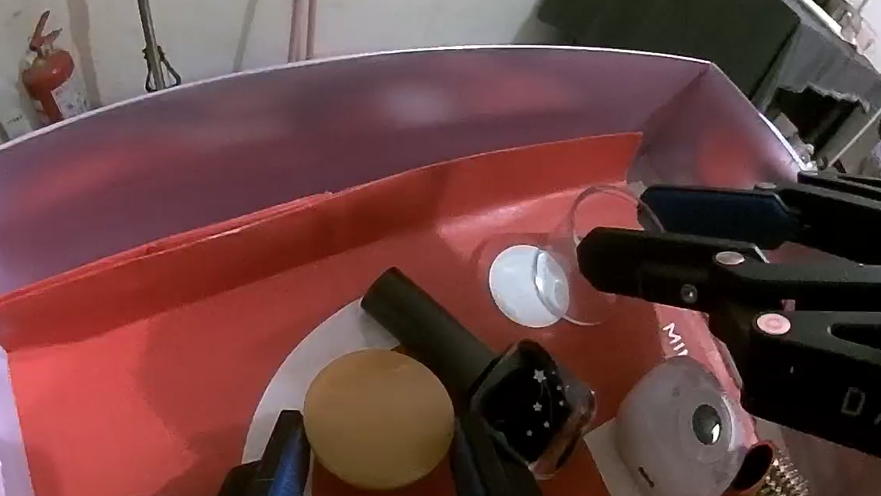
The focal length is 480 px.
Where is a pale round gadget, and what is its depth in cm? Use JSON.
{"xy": [688, 438], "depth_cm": 12.3}
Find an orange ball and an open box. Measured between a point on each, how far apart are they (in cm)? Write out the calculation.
Orange ball: at (378, 419), depth: about 11.5 cm
Open box: at (131, 171), depth: about 10.9 cm
Gap across the image: about 8.8 cm
Depth gap = 11.5 - 10.9 = 0.6 cm
Total distance = sqrt(gap across the image^2 + depth gap^2) = sqrt(8.8^2 + 0.6^2) = 8.8 cm
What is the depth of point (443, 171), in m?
0.150
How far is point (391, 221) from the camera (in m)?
0.157
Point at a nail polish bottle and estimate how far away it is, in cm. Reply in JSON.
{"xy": [532, 410], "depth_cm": 12.7}
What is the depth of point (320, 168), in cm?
13.7
